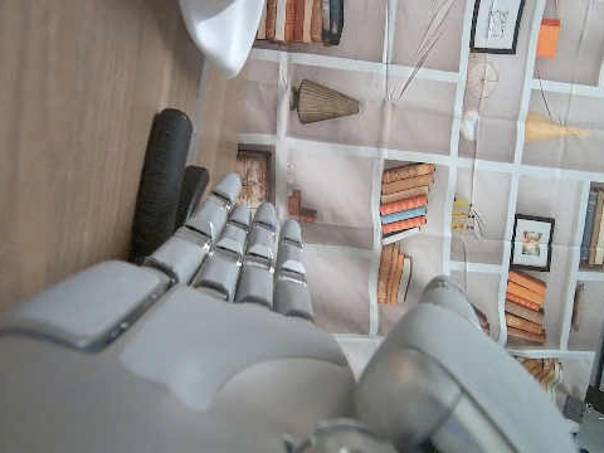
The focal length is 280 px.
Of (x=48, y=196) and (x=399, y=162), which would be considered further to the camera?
(x=399, y=162)

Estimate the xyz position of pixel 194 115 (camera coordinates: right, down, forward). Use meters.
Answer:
(-0.101, -0.096, 0.260)

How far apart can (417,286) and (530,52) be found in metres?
0.477

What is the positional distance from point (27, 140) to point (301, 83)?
0.503 metres

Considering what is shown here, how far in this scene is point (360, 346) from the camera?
1.923 ft

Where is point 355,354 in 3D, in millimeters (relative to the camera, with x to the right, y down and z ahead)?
(112, 250, 587)

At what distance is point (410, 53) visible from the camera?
1.815 ft

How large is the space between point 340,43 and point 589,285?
711 millimetres

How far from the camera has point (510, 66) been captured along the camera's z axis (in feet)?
1.883

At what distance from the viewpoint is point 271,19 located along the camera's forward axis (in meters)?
0.524

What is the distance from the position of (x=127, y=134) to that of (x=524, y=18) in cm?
74.1

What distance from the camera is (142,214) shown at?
0.173 meters

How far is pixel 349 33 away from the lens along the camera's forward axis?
540 millimetres

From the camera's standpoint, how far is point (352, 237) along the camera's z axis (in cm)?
55.8

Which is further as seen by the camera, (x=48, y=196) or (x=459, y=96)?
(x=459, y=96)

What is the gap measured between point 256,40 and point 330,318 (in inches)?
20.26

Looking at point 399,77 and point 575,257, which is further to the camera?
point 575,257

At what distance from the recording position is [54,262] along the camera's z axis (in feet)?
0.369

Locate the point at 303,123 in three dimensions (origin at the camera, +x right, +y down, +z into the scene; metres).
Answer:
(0.002, -0.180, 0.541)

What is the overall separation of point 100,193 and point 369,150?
1.628 feet

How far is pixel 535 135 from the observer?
1.936 ft

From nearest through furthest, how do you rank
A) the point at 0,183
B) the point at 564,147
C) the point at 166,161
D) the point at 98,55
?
1. the point at 0,183
2. the point at 98,55
3. the point at 166,161
4. the point at 564,147

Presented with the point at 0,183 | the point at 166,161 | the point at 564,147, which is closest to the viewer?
the point at 0,183
